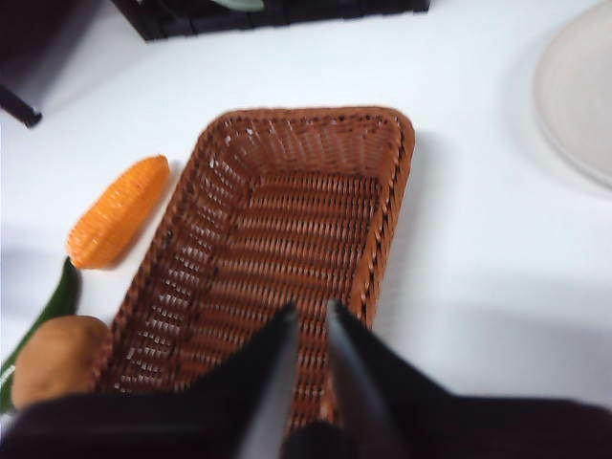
gripper lateral delta to the wicker basket located at [283, 207] ... left 0.027 m
jaw tips to the wicker basket located at [283, 207] forward along the gripper's axis ... 0.255 m
the glossy dark green tapering cucumber located at [64, 298] ahead of fingertips along the tool axis ... 0.249 m
L/R offset from the jaws to the glossy dark green tapering cucumber located at [64, 298] ... left 0.233 m
